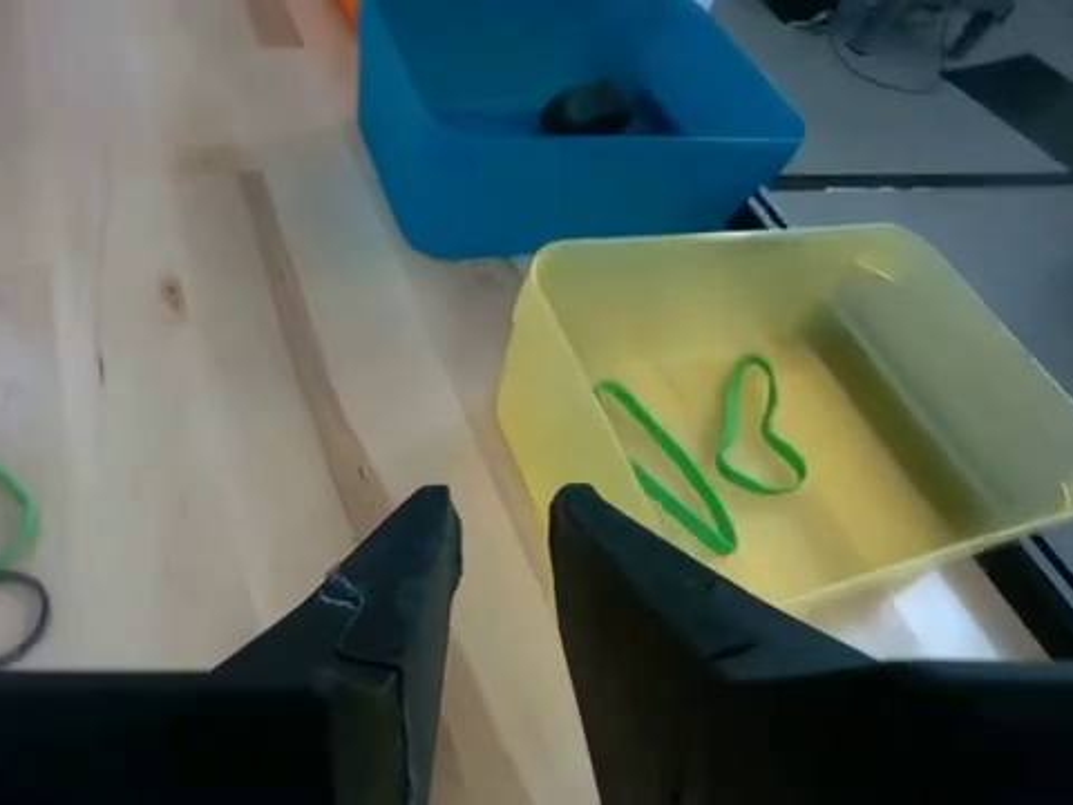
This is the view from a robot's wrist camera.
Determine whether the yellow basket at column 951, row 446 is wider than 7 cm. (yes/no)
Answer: yes
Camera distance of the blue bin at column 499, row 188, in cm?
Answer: approximately 28.4 cm
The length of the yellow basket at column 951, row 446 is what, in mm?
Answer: approximately 196 mm
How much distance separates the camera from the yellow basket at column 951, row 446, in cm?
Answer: approximately 28.5 cm
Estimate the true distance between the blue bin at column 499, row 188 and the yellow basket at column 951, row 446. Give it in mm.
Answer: approximately 206 mm
